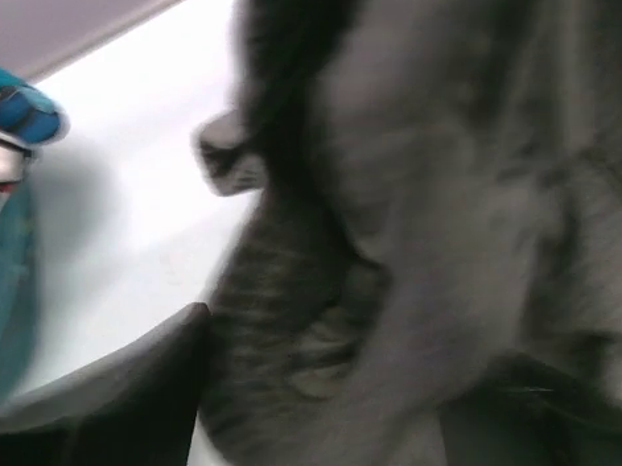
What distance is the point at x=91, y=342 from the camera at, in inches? 12.4in
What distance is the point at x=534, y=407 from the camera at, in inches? 3.0in
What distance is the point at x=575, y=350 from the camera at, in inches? 5.5in
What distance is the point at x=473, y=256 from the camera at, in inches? 4.5in
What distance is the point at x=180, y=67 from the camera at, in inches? 15.7in
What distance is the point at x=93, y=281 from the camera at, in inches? 13.2in
